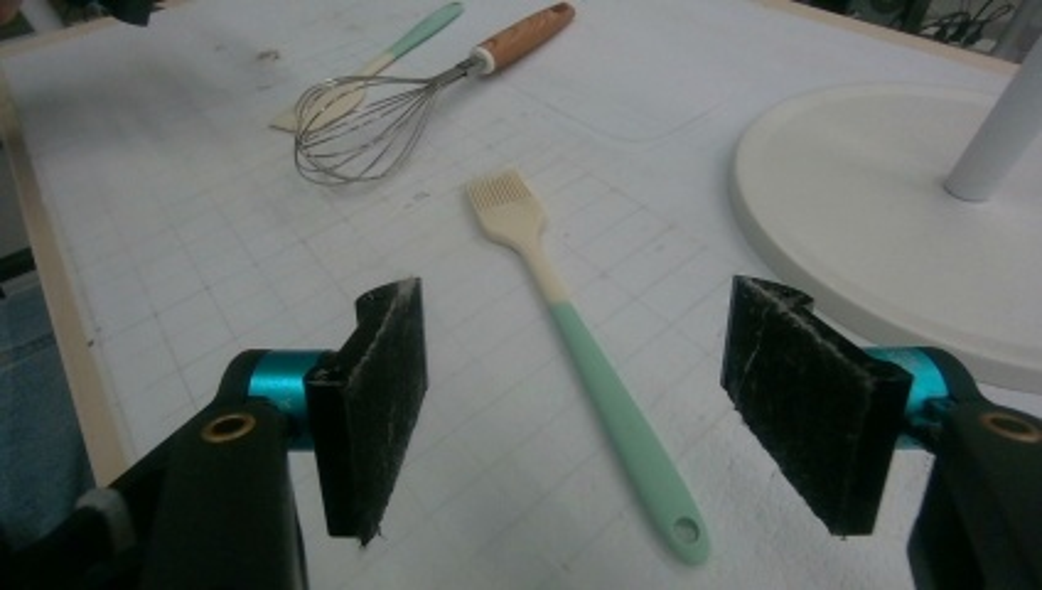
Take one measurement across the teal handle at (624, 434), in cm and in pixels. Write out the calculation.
Actual span: about 1.4 cm
Endpoints: (612, 441), (647, 424)
Span in the image = sqrt((647 - 612)^2 + (441 - 424)^2) = 39 px
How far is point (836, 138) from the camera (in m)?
0.283
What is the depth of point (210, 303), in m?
0.243
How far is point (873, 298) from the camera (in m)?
0.209
